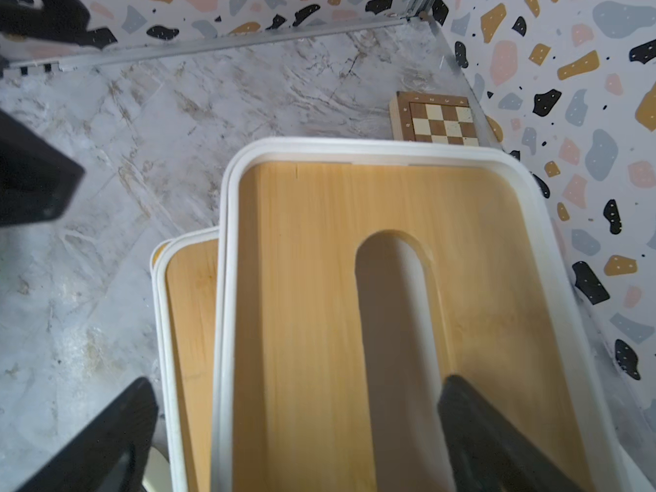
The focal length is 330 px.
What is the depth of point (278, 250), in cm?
10.9
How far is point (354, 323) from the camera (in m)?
0.10
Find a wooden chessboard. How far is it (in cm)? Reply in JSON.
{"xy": [428, 118], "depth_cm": 48.9}
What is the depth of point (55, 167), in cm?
6.6
